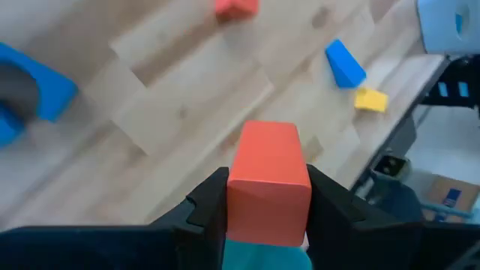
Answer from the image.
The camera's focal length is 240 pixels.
<question>hey, quick one: if someone slid the small yellow block @ column 370, row 98 over to the red-orange block @ column 268, row 187, would it be getting closer to the camera or farther from it?
a) closer b) farther</question>
<answer>a</answer>
<question>Starting from the red-orange block @ column 268, row 187, which way in the image do you go to reach the small yellow block @ column 370, row 98: up or down?
a) up b) down</question>
<answer>a</answer>
<question>Does the blue block @ column 349, row 72 exceed the width that fits between gripper fingers opened to 0.023 meters?
a) Yes b) No</question>
<answer>a</answer>
